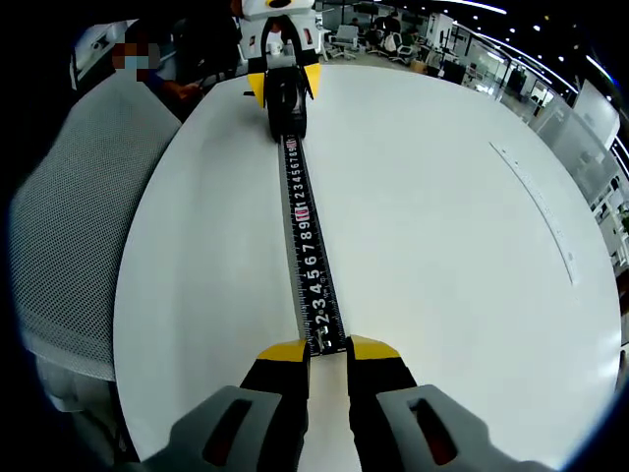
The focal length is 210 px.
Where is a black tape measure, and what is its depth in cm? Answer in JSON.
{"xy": [324, 329], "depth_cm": 11.7}
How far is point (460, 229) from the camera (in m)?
0.171
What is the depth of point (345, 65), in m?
0.459
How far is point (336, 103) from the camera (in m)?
0.290
